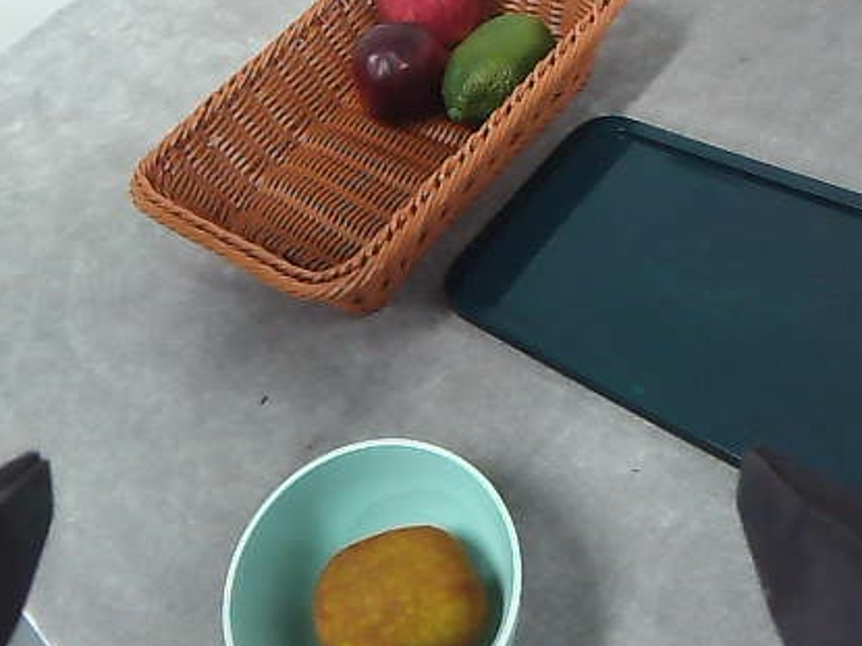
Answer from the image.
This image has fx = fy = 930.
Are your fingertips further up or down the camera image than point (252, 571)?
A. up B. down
A
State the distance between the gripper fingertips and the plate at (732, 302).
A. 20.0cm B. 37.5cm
B
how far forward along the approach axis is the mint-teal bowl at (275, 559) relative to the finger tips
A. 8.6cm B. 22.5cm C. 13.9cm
B
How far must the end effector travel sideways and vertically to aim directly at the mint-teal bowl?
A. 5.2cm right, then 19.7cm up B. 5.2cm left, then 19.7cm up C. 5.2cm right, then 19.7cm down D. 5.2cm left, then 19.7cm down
D
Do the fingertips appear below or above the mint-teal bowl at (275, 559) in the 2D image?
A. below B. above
B
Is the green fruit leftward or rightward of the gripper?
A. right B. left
A
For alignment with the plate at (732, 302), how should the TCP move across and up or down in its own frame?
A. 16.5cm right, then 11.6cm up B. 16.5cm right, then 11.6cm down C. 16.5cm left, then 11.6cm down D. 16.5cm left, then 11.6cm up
B
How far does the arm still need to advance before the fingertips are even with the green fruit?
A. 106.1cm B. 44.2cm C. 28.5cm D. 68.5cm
B
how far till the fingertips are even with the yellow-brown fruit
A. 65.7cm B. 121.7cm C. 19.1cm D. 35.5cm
C
